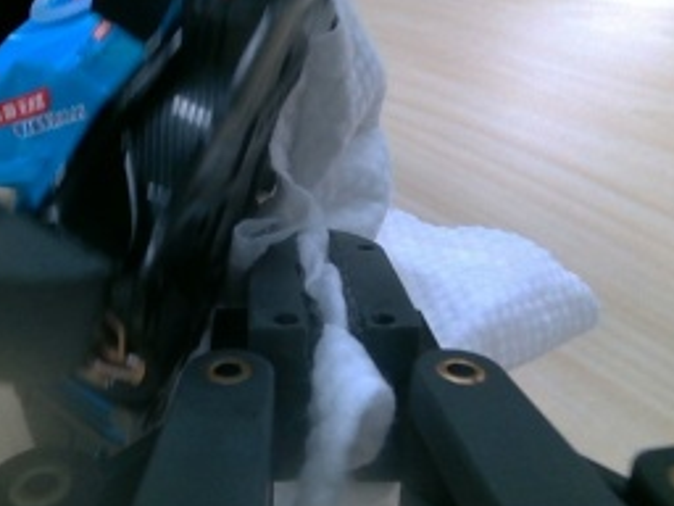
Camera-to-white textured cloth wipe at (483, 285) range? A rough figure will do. From the viewpoint of this photo, the white textured cloth wipe at (483, 285) is 10 centimetres away.
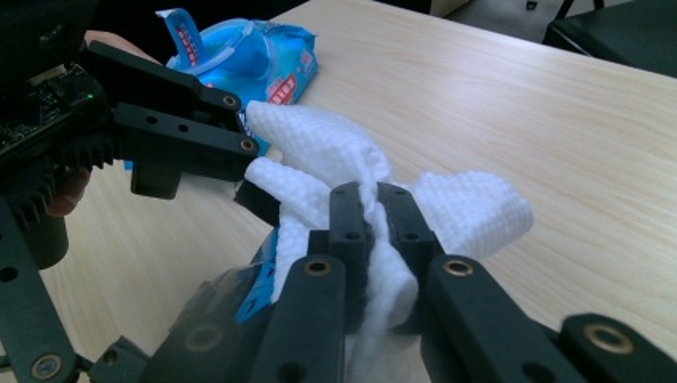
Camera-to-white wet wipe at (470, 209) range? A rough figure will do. From the viewpoint of this photo, the white wet wipe at (470, 209) is 10 centimetres away.
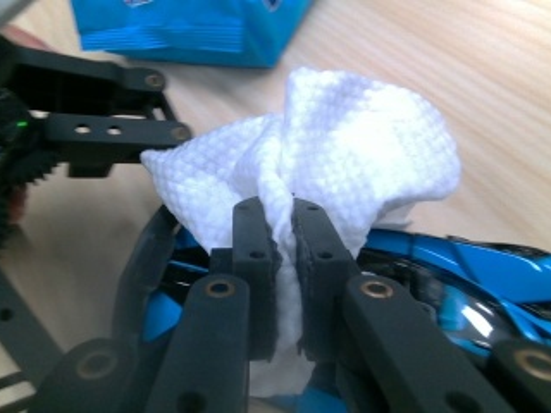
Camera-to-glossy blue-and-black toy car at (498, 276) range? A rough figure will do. From the viewpoint of this photo, the glossy blue-and-black toy car at (498, 276) is 12 centimetres away.
